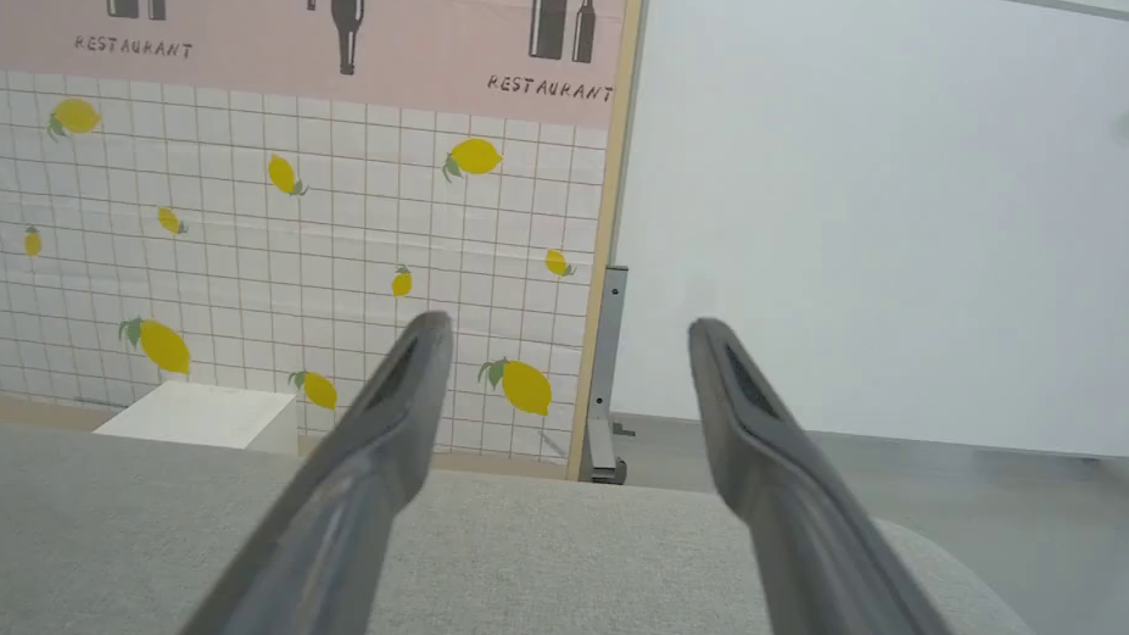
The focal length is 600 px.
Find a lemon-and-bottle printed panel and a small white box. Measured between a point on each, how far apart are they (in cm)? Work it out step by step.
Lemon-and-bottle printed panel: at (197, 146), depth ≈ 87.1 cm
Small white box: at (197, 415), depth ≈ 90.1 cm
Offset in the image plane ≈ 40.0 cm
Depth offset = 90.1 - 87.1 = 3.0 cm
Straight-line distance = sqrt(offset in the image plane^2 + depth offset^2) = sqrt(40.0^2 + 3.0^2) = 40.1 cm
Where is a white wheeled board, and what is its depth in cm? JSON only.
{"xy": [927, 205], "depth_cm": 104.5}
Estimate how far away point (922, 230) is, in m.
1.059
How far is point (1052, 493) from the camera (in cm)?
120.1
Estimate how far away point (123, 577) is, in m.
0.325
